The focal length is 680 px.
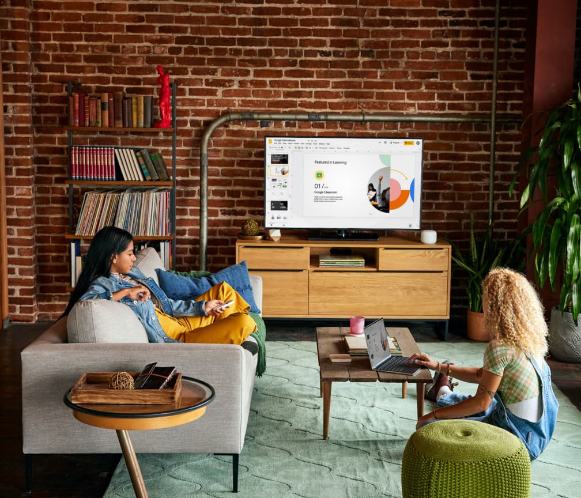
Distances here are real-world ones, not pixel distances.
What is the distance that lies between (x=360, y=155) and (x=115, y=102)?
185 centimetres

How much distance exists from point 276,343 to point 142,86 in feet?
7.28

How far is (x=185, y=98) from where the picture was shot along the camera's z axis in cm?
528

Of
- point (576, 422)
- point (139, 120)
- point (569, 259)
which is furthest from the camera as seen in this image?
point (139, 120)

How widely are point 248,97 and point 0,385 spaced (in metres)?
2.74

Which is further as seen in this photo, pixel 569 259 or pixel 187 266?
pixel 187 266

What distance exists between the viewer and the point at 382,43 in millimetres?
5262

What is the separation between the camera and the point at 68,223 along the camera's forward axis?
5.38 m

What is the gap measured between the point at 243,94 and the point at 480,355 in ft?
8.59

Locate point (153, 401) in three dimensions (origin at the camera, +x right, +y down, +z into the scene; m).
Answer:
(-0.45, 0.50, 2.25)

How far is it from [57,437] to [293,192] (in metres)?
2.91

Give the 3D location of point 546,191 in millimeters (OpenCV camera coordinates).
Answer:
(1697, -380, 4535)

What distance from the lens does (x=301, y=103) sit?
17.5 feet

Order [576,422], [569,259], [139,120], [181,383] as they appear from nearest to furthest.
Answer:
[181,383]
[576,422]
[569,259]
[139,120]

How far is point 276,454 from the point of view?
3.07 metres

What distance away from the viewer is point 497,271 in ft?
8.71

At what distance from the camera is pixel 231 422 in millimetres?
2701

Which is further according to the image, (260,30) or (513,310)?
(260,30)

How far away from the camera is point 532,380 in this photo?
262cm

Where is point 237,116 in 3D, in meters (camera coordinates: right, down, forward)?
(-0.40, -1.02, 5.25)

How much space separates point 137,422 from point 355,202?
129 inches

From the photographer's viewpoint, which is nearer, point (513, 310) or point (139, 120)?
point (513, 310)

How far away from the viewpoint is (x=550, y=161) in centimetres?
469
